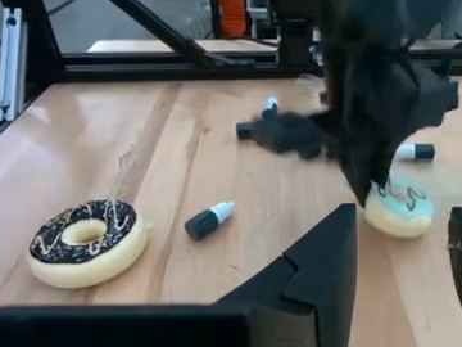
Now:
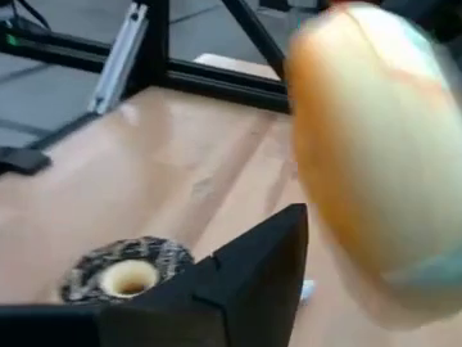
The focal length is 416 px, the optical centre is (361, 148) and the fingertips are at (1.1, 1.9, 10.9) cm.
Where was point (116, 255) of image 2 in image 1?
[68, 219]
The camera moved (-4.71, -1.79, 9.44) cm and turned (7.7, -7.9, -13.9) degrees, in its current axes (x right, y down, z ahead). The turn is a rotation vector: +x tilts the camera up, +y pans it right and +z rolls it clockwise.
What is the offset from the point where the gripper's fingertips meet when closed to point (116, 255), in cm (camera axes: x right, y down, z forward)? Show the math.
Same point in image 1: (68, 219)
Lens distortion: small
With the camera's turn undone = (68, 219) rotated by (-7.7, 7.9, 13.9) degrees = (128, 207)
Parallax in y = 207 − 255 = -48 px
Pixels from centre = 207 − 148 = 59 px
Depth = (focal length × move down − pixels from centre × move ahead) / parallax = (416 × (-1.79) − 59 × 9.44) / (-48) = (-744.64 − 556.96) / (-48) = -1301.6 / (-48) = 27.1 cm
Right of the camera ≈ -16.2 cm
Down from the camera ≈ 7.0 cm
From the fingertips = (right, down, depth) − fingertips = (-16.2, 7.0, 27.1) − (1.1, 1.9, 10.9) = (-17.3, 5.1, 16.2) cm
If I closed now, would that point be between the fingertips? no
